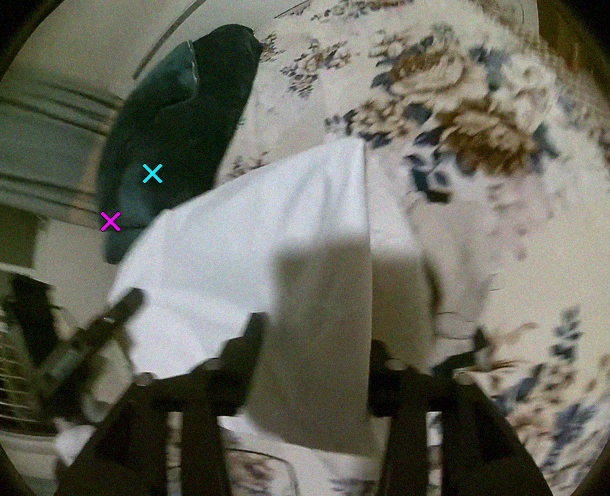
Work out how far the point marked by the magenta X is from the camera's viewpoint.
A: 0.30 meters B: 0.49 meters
B: 0.49 meters
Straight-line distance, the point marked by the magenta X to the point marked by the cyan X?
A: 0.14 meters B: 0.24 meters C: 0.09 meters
B: 0.24 meters
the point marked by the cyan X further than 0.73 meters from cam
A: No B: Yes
A: No
